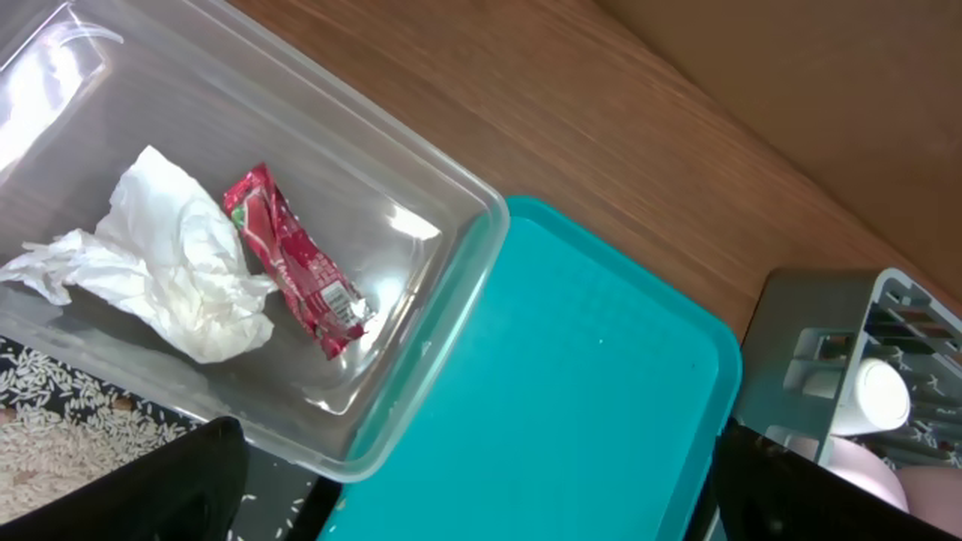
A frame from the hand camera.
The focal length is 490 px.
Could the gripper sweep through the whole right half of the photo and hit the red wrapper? No
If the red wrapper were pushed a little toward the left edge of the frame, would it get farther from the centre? Yes
